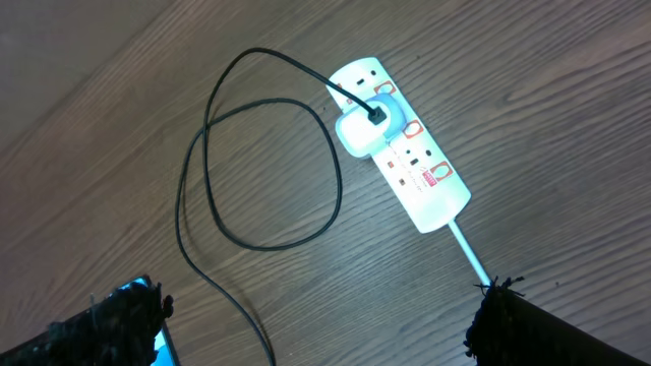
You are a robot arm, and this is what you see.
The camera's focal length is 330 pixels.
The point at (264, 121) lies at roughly 43.4 cm from the camera.
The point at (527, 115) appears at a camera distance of 34.2 cm.
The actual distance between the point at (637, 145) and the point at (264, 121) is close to 39.8 cm.
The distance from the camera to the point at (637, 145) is 31.3 cm.
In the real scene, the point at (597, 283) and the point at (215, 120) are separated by 47.5 cm, point to point.
